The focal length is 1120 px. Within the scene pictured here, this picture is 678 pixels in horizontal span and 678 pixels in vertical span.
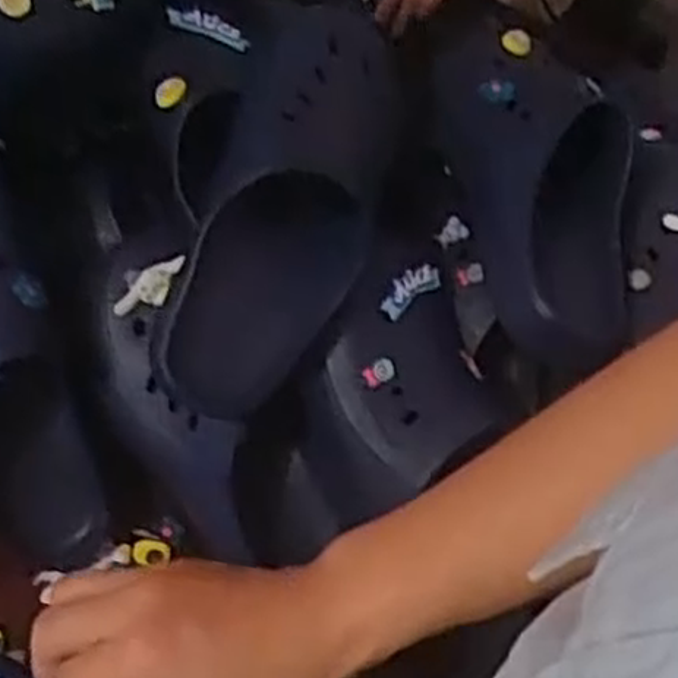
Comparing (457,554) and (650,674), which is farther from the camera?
(457,554)

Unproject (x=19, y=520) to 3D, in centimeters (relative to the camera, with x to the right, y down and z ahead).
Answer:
(-22.3, 12.7, 78.4)

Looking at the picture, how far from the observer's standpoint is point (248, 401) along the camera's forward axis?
0.715m

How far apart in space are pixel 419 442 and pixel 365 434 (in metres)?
0.038

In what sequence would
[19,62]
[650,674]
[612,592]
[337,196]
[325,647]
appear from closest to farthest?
[650,674] → [612,592] → [325,647] → [337,196] → [19,62]

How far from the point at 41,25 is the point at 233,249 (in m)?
0.209

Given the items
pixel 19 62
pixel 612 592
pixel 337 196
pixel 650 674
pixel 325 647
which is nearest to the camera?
pixel 650 674

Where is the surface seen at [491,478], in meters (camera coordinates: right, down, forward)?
(0.063, 0.058, 0.462)

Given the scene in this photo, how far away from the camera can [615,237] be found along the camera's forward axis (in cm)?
82.5

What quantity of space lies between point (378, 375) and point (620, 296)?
0.198 m

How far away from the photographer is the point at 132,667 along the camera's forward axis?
1.401 feet

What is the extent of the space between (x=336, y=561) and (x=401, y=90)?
0.449 meters

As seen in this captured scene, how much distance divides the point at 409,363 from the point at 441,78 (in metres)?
0.229

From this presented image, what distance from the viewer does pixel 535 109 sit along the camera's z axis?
2.704ft

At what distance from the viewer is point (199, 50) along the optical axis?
0.828 m

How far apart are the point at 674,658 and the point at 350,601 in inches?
9.01

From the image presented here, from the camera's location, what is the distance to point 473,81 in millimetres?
842

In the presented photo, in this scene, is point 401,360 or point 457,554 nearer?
point 457,554

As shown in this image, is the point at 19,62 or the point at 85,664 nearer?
the point at 85,664

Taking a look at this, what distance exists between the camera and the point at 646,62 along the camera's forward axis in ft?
3.775

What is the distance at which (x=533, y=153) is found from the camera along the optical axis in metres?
0.820

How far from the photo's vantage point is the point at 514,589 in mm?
444

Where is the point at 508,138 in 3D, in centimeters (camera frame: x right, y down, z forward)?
(12.5, -14.8, 82.0)
